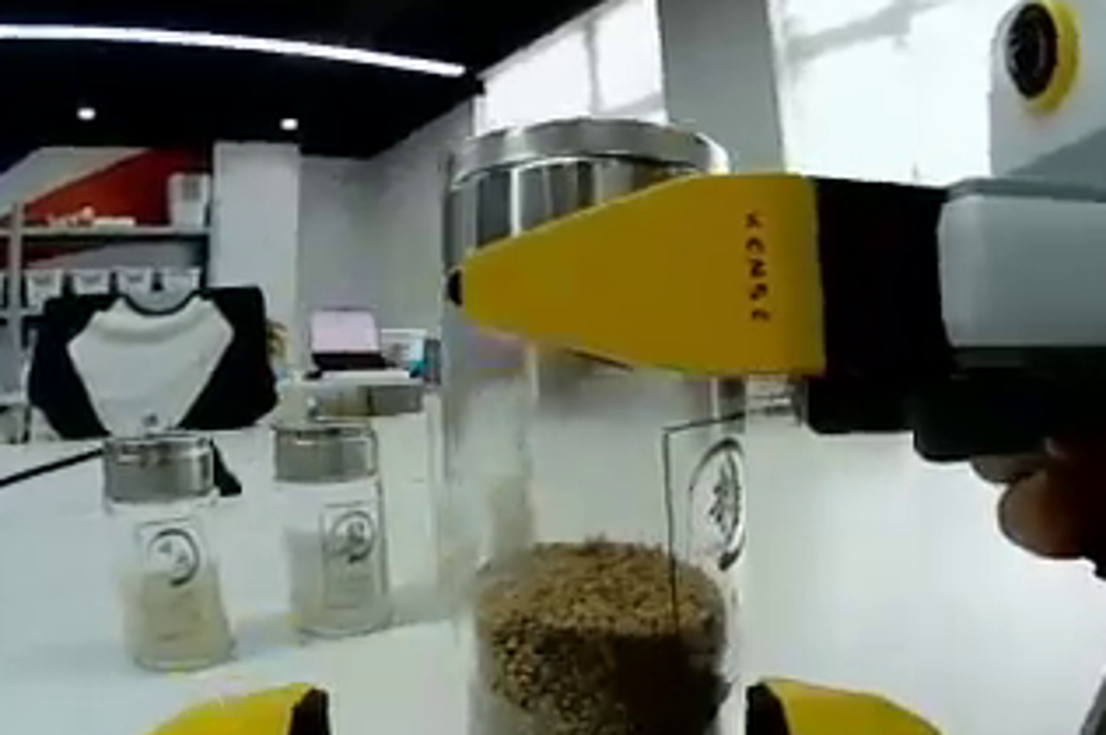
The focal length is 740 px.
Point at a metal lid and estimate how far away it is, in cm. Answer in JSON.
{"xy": [316, 453], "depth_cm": 28.0}
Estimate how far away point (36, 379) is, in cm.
106.8
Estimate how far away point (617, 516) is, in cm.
10.6
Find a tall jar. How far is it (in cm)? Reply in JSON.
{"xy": [596, 477], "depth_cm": 10.6}
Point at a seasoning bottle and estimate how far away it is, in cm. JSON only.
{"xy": [159, 481], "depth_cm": 23.6}
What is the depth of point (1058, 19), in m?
0.114
